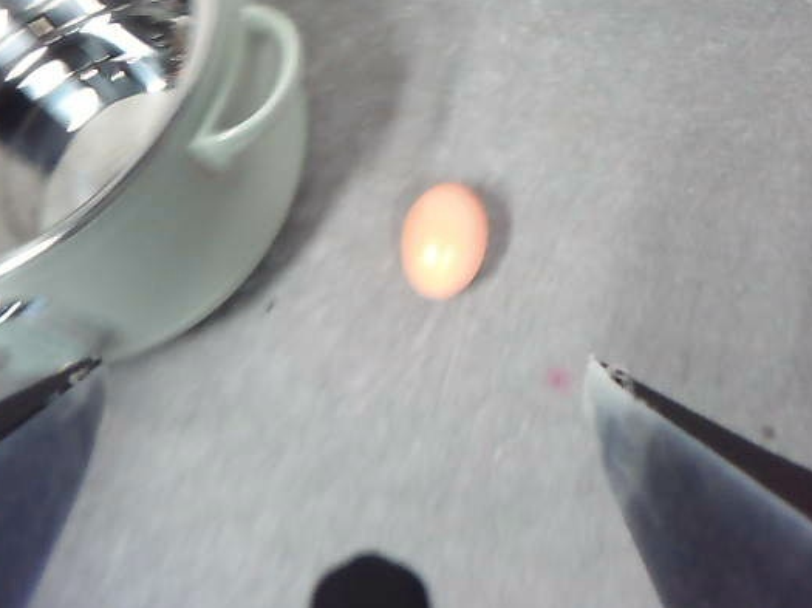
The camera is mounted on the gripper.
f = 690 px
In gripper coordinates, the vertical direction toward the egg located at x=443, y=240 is down.
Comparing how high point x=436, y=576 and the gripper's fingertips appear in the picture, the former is lower.
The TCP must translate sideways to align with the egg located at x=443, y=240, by 4.0 cm to the right.
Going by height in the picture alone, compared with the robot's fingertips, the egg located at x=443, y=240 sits higher.
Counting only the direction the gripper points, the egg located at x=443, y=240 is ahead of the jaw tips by 20.0 cm.
